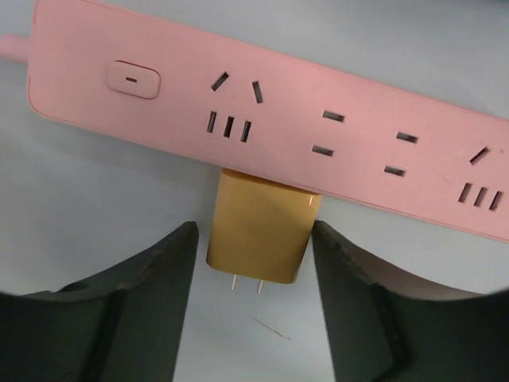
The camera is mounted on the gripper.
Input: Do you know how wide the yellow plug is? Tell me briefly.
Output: The real width of the yellow plug is roughly 4.2 cm.
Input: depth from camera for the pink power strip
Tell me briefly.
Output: In this image, the depth of the pink power strip is roughly 11.5 cm.
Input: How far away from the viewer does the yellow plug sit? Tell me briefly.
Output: From the lens, the yellow plug is about 13.0 cm away.
